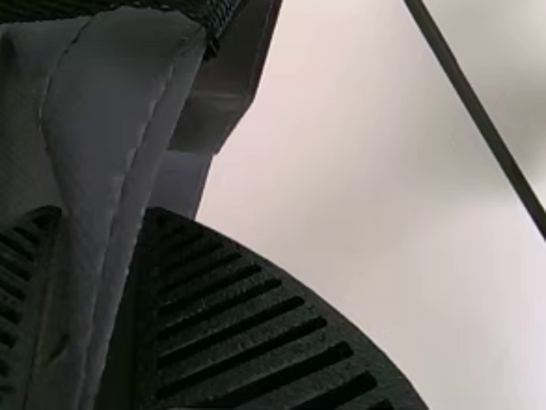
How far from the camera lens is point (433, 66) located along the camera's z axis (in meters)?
0.558

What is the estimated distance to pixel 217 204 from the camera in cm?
42.6

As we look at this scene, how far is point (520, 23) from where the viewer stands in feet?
2.060

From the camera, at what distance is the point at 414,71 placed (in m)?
0.546

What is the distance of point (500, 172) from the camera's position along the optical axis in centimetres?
56.5

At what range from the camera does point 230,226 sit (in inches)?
16.79

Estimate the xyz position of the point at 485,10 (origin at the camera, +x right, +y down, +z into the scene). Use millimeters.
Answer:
(167, -157, 608)

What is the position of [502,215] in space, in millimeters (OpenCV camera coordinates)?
(161, 6, 553)

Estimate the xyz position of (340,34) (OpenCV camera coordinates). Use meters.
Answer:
(0.046, -0.120, 0.517)

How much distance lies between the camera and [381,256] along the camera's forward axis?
0.482 m

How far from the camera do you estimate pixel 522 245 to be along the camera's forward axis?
55.5 cm

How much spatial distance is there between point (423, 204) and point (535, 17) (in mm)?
232

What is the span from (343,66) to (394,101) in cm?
4.6

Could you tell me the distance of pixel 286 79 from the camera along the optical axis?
479mm

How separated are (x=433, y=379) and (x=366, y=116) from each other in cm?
17.4
